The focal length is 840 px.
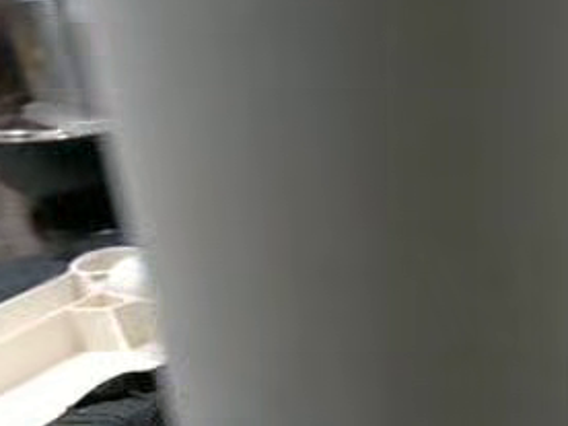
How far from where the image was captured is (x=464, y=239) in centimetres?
5.8

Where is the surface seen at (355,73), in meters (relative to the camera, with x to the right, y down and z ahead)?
(0.005, -0.009, 0.057)

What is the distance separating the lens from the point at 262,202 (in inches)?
2.39

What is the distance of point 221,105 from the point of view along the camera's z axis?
0.060 metres

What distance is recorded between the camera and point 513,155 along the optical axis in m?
0.058

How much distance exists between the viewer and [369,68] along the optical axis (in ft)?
0.185

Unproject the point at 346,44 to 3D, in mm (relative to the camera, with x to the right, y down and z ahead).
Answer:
(4, -11, 56)

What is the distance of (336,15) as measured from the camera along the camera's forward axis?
5.6cm

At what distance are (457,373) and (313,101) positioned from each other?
21 millimetres

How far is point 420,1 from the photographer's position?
0.055 meters

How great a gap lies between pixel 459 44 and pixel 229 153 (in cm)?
1.8

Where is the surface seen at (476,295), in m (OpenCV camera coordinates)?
(0.014, 0.006, 0.058)

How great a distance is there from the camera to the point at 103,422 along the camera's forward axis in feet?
0.279

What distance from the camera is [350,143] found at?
5.8cm
